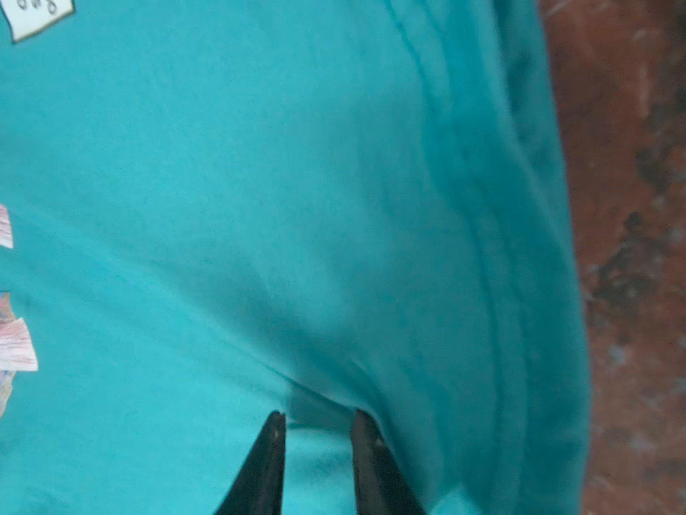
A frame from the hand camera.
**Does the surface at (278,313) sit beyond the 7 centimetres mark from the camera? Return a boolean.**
true

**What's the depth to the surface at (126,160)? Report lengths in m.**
About 0.095 metres from the camera.

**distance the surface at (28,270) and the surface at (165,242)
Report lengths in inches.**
Just about 2.9 inches.

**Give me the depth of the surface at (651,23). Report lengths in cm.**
6.8 centimetres, roughly.

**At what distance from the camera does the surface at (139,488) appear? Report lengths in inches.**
About 4.6 inches from the camera.

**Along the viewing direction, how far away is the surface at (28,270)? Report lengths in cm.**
Roughly 11.1 centimetres.

